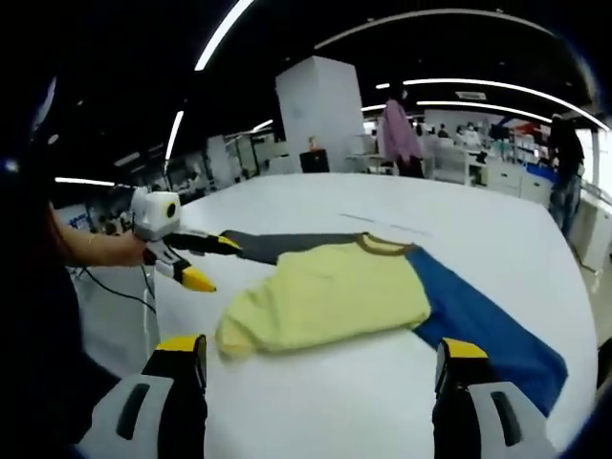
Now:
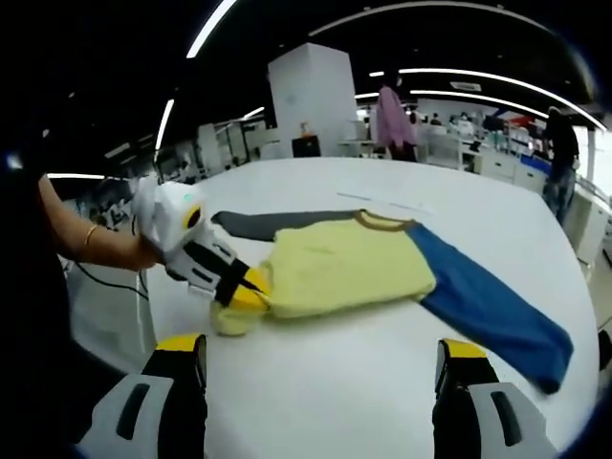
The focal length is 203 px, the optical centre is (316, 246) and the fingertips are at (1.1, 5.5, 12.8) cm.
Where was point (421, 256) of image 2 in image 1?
[419, 283]
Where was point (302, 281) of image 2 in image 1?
[301, 308]
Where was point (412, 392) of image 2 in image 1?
[408, 408]
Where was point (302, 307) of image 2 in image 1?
[300, 335]
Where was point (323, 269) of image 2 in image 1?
[322, 296]
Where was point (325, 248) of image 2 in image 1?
[325, 273]
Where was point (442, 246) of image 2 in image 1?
[441, 271]
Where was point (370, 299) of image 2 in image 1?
[365, 328]
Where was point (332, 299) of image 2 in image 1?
[329, 327]
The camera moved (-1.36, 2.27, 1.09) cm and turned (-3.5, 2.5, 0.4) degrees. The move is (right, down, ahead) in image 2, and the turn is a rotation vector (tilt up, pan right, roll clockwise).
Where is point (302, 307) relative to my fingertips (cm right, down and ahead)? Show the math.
Same point in image 1: (300, 335)
Lens distortion: too large to triangulate
Estimated depth ~ 21.9 cm
Right of the camera ~ -1.5 cm
Down from the camera ~ 6.8 cm
From the fingertips = (right, down, depth) - fingertips = (-1.5, 6.8, 21.9) - (1.1, 5.5, 12.8) = (-2.6, 1.3, 9.1) cm
Would closing now pinch that exact spot? no
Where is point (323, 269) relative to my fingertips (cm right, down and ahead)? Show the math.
Same point in image 1: (322, 296)
Lens distortion: too large to triangulate
Estimated depth ~ 27.4 cm
Right of the camera = (x - centre x) * depth / focal length = (323 - 316) * 27.4 / 203 = 0.9 cm
Down from the camera = (y - centre y) * depth / focal length = (269 - 246) * 27.4 / 203 = 3.1 cm
From the fingertips = (right, down, depth) - fingertips = (0.9, 3.1, 27.4) - (1.1, 5.5, 12.8) = (-0.2, -2.4, 14.6) cm
Would closing now pinch that exact spot? no
